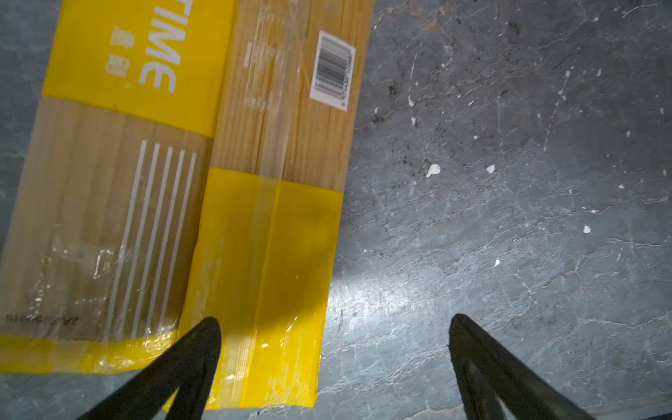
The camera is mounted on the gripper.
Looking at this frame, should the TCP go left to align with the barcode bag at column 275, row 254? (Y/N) Y.
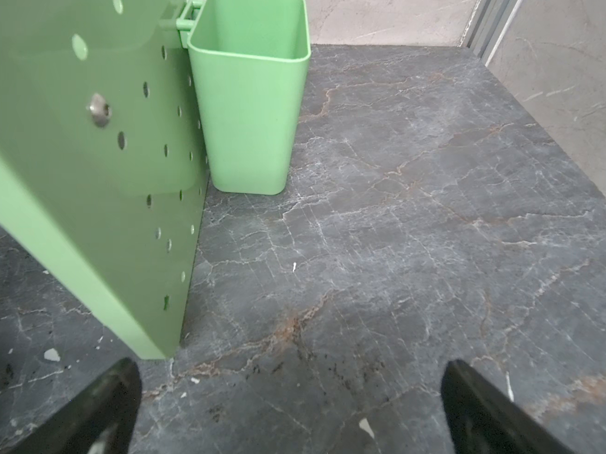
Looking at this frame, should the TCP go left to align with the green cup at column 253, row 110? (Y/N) Y.
